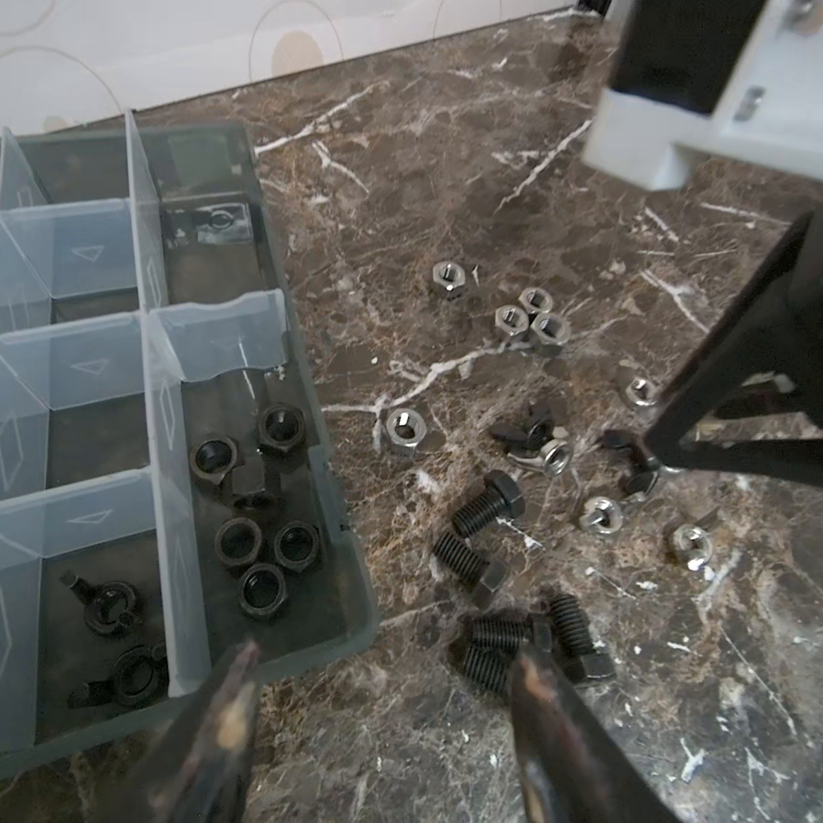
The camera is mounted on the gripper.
<question>If the robot grabbed the silver nut at [446, 276] when it meant to grab the black nut at [263, 592], did it err to the left or right?</question>
<answer>right</answer>
<question>Which of the silver nut at [446, 276] or the black screw at [501, 501] has the larger y coordinate if y increases upward in the image?</question>
<answer>the silver nut</answer>
<question>To push the black nut at [263, 592] away from the silver nut at [446, 276], which side of the black nut at [263, 592] does my hand go on, left or right, from the camera's view?</question>
<answer>right</answer>
